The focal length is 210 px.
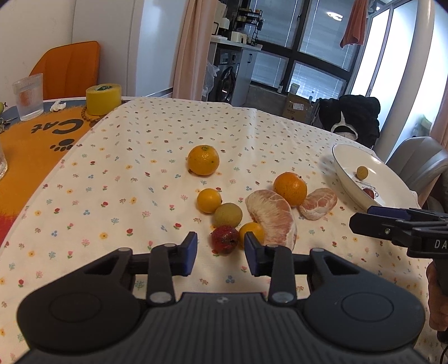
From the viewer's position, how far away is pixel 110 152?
0.254 meters

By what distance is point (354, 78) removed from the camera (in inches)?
75.00

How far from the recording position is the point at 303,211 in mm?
235

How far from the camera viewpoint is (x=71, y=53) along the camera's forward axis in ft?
2.119

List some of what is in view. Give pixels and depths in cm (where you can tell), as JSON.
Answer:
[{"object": "yellow tape roll", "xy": [102, 99], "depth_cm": 34.0}, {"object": "orange chair", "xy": [70, 68], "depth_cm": 66.7}, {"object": "ribbed glass", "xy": [28, 97]}, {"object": "washing machine", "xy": [228, 84], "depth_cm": 182.0}, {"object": "orange mat", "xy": [31, 146]}, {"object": "table", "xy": [140, 168], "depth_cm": 23.3}]

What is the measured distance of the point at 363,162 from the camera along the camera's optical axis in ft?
1.200

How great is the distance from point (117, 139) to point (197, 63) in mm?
1036

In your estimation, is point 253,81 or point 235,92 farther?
point 253,81

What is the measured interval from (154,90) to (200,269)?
3.350 feet

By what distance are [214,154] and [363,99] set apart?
1.304m

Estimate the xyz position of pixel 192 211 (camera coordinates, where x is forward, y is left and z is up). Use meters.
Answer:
(0.212, 0.030, -0.025)

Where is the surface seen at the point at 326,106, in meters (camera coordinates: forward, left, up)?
(1.088, -0.634, 0.489)

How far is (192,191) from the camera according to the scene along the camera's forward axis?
23.5 cm

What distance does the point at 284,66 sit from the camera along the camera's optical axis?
237.1cm

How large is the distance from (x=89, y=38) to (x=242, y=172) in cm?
106.8

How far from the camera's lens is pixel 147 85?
868 millimetres

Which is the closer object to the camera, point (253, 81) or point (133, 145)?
point (133, 145)

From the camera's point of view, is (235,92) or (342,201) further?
(235,92)
